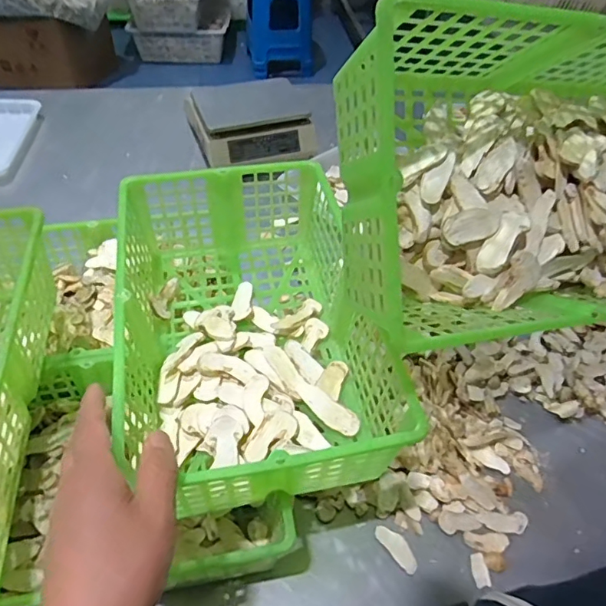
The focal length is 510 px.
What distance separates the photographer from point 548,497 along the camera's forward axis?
21.23 inches

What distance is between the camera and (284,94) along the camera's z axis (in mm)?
1058

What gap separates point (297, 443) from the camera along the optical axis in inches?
17.26

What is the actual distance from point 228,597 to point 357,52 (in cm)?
46.3

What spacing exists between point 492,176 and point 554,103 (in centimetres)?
11.4

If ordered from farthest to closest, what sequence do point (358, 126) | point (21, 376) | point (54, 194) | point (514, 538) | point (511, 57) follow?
point (54, 194), point (514, 538), point (21, 376), point (511, 57), point (358, 126)

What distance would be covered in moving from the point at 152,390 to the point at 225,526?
0.144 meters

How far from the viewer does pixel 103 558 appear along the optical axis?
0.253 m

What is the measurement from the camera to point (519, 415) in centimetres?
60.0

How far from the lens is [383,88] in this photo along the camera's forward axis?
0.308m

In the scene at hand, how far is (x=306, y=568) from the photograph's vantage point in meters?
0.483

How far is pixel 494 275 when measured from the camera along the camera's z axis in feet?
1.296

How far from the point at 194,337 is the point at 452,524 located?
316 millimetres

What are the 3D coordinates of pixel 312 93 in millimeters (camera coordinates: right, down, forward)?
(20, -436, 1067)

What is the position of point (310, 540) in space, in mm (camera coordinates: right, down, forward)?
(7, 232, 500)

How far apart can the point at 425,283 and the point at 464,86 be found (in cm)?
17.1

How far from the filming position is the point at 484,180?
40.8 cm

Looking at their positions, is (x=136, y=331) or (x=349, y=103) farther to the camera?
(x=136, y=331)

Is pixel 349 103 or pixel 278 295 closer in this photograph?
pixel 349 103

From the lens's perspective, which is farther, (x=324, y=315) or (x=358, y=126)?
(x=324, y=315)

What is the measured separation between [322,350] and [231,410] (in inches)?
4.87

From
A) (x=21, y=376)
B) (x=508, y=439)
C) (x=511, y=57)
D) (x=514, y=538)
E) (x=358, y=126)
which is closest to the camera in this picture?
(x=358, y=126)

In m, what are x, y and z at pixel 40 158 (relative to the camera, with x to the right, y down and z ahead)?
(-0.469, -0.258, 0.914)
